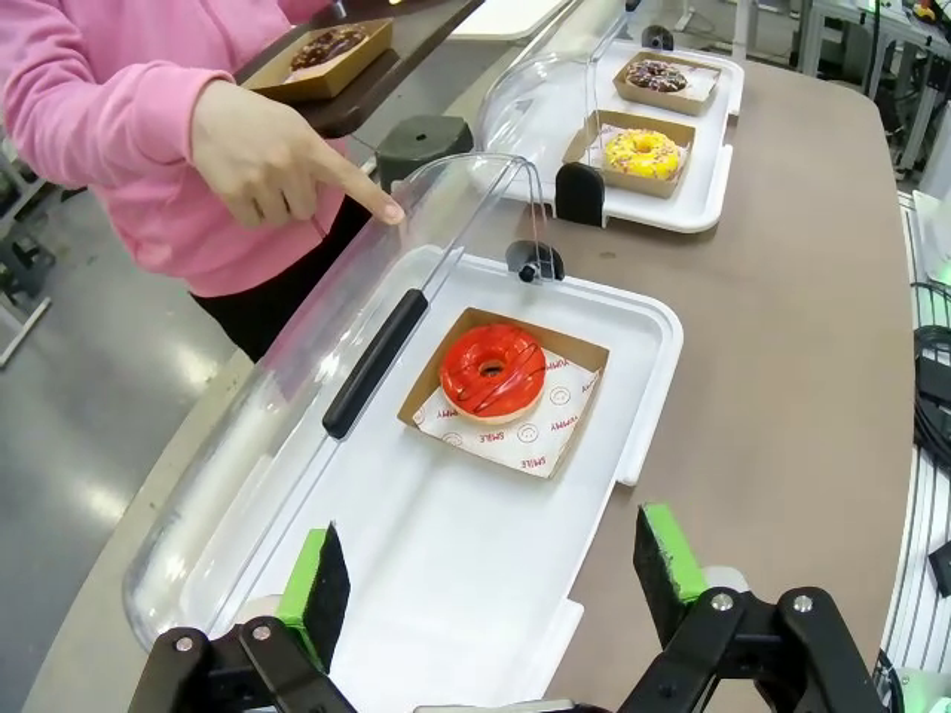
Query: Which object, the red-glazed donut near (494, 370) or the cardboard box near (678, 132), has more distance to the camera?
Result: The cardboard box
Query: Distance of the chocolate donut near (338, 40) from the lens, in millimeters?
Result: Approximately 456 mm
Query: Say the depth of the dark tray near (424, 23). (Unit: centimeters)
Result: Approximately 48.5 cm
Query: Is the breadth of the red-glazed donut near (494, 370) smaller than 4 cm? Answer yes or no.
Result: No
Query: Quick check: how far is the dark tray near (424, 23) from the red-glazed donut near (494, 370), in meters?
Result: Approximately 0.370 m
